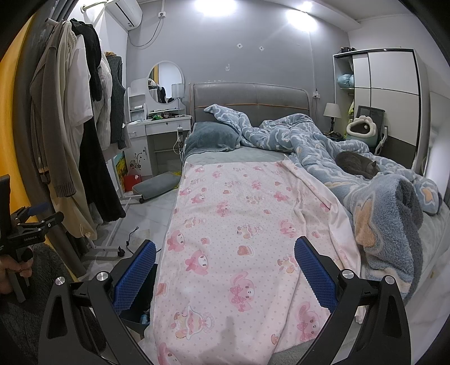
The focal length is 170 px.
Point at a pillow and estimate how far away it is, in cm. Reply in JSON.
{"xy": [210, 136], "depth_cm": 119.9}
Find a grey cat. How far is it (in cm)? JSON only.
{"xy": [352, 162], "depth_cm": 72.3}
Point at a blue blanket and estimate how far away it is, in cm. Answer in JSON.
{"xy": [372, 205], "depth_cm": 21.9}
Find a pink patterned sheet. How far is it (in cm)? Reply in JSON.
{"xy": [233, 298], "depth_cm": 23.5}
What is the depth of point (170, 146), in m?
1.92
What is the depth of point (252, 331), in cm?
17.6
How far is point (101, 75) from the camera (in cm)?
58.7
